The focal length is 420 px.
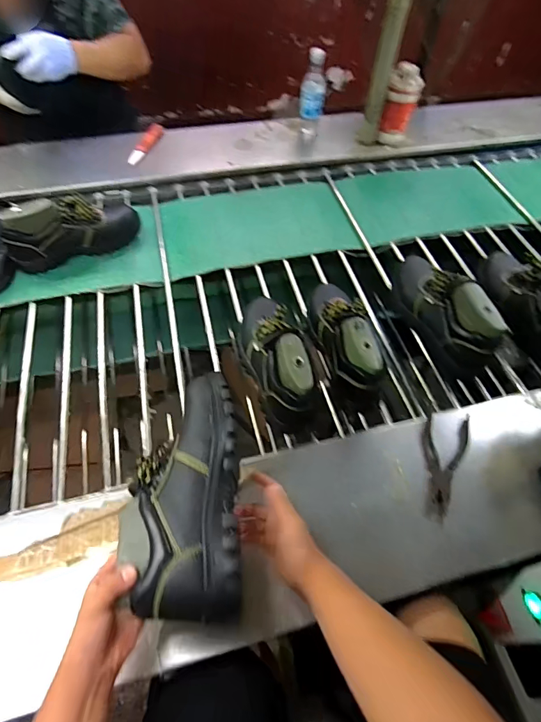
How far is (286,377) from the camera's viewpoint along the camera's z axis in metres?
0.681

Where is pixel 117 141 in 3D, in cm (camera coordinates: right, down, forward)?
(-51.0, -73.0, 138.9)

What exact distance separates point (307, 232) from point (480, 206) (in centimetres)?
55.5

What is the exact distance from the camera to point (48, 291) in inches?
36.87

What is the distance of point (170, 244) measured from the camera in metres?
1.044

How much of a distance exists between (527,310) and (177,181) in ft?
3.185

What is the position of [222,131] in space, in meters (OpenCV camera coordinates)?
(-0.153, -0.728, 1.324)

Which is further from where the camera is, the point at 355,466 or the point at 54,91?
the point at 54,91

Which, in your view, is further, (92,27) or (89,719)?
(92,27)

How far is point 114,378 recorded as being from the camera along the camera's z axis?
122.2 centimetres

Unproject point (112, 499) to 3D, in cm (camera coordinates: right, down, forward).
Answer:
(-24.0, 21.0, 63.3)

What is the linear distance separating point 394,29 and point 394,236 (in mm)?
513

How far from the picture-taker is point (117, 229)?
994 millimetres

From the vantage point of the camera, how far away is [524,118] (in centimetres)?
151.5

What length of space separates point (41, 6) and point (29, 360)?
1.209m

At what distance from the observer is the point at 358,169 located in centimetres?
129.3

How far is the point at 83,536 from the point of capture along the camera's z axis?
60.1 centimetres

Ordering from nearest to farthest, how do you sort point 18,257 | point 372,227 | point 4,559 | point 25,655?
point 25,655, point 4,559, point 18,257, point 372,227

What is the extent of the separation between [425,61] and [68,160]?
1.378 meters

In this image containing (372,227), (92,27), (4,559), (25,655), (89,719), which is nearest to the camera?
(89,719)

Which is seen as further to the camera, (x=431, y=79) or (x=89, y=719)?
(x=431, y=79)

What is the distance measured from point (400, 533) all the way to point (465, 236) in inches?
33.61

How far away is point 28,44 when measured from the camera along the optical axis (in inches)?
43.26
